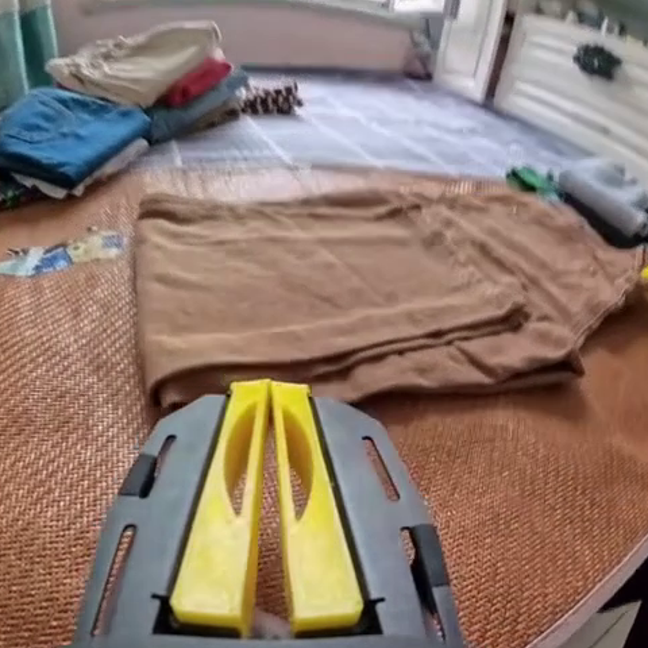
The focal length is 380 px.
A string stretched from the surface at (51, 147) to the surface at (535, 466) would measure 100cm.
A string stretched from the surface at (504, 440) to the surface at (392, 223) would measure 50cm.
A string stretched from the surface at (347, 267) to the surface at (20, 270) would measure 50cm.
